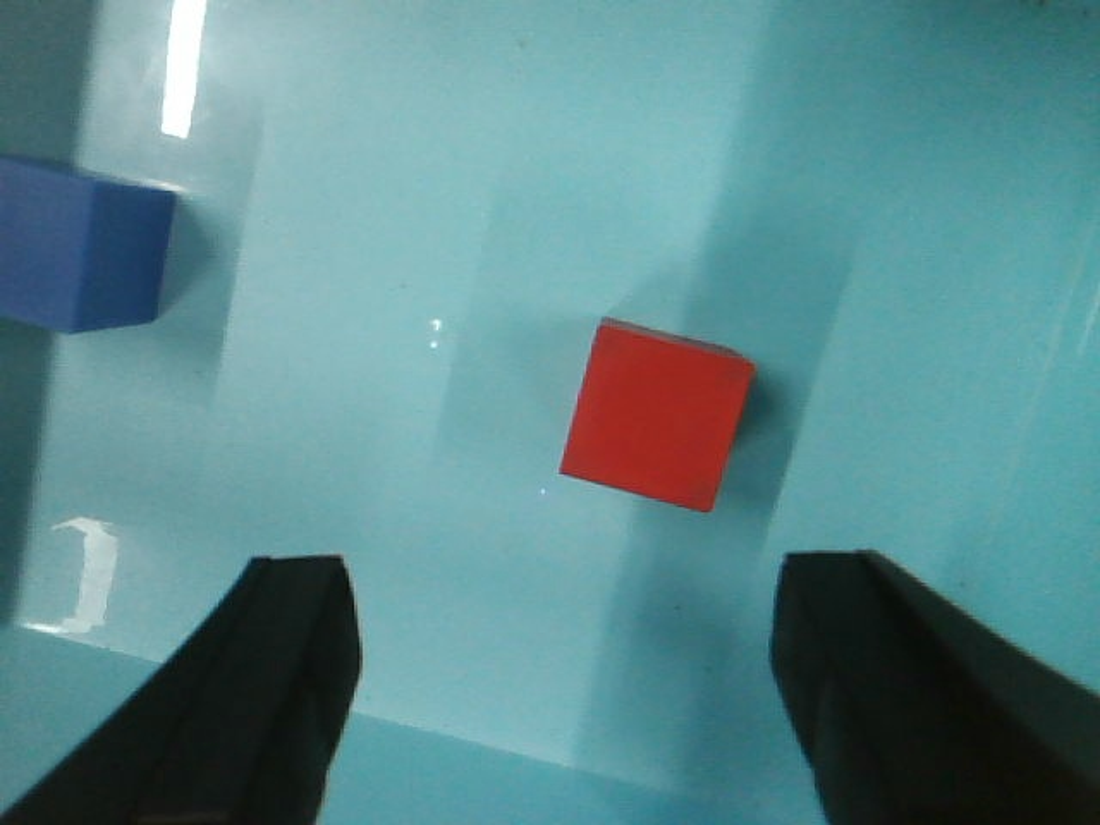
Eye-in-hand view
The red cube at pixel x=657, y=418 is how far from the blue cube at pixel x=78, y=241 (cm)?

Roughly 13.8 cm in a straight line.

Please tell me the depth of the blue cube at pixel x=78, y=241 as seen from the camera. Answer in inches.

I'd say 7.7 in.

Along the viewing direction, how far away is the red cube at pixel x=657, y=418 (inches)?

I'd say 7.3 in.

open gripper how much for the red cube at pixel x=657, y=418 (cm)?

Best guess: 3.5 cm.

